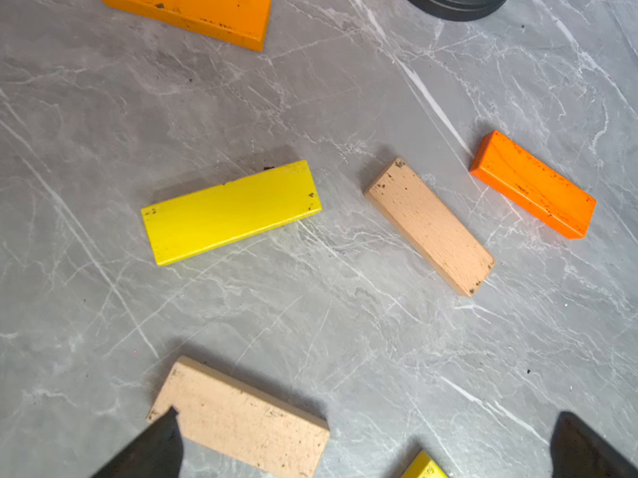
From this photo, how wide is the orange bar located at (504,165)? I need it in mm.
approximately 32 mm
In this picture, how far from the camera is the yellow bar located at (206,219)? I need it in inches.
approximately 7.9 in
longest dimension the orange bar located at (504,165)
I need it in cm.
approximately 9.2 cm
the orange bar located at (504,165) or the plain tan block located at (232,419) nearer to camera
the plain tan block
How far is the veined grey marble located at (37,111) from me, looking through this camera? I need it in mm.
approximately 200 mm
